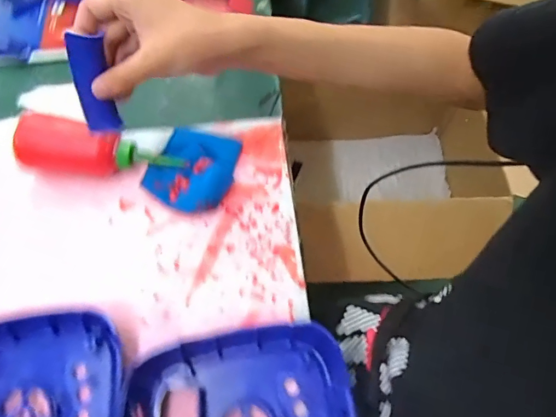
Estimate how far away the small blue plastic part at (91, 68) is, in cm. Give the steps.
Opposite edges: (82, 34), (104, 131)
Real size ≈ 8.0 cm
Size in pixels = √((104 - 82)² + (131 - 34)²) = 99 px
Focal length ≈ 420 px
Distance from the camera = focal length · real size / size in pixels = 420 · 8.0 / 99 = 33.9 cm
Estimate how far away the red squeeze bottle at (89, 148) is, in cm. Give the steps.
Opposite edges: (14, 132), (185, 165)
Real size ≈ 18.5 cm
Size in pixels = √((185 - 14)² + (165 - 132)²) = 174 px
Distance from the camera = focal length · real size / size in pixels = 420 · 18.5 / 174 = 44.7 cm
